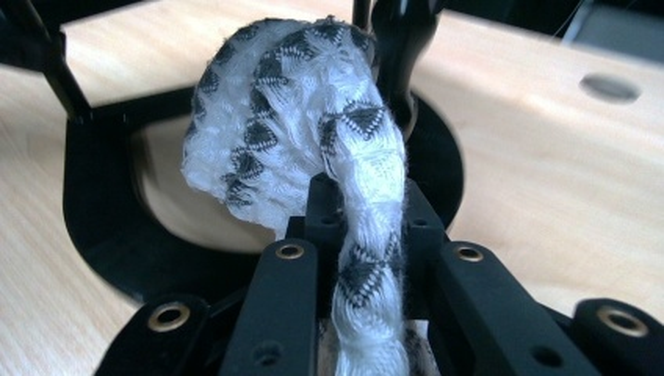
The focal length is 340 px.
<question>From the camera, how far is the spot at pixel (378,351) in cm?</question>
<answer>6.8 cm.</answer>
<question>Quick one: depth of the spot at pixel (447,25) in cm?</question>
<answer>43.1 cm.</answer>
<question>Camera distance of the spot at pixel (631,216) in cm?</question>
<answer>21.7 cm.</answer>
<question>Kindly provide the distance between the spot at pixel (447,25) and the spot at pixel (572,231). In cm, please.</question>
<answer>32.3 cm.</answer>
<question>I'm wondering how far the spot at pixel (16,148) is from the spot at pixel (386,307). In cm, please.</question>
<answer>31.4 cm.</answer>
<question>How far is the spot at pixel (378,351) away from the spot at pixel (631,216) in cm?</question>
<answer>23.7 cm.</answer>
<question>Which is the more faraway one, the spot at pixel (547,171) or the spot at pixel (386,307)?</question>
<answer>The spot at pixel (547,171).</answer>
